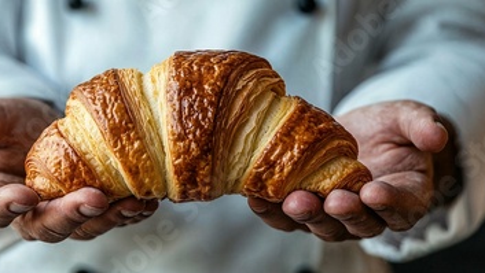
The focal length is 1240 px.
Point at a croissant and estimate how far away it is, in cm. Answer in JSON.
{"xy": [193, 136], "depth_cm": 65.7}
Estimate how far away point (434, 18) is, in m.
0.888
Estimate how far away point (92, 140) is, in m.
0.675
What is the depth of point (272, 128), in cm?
68.2
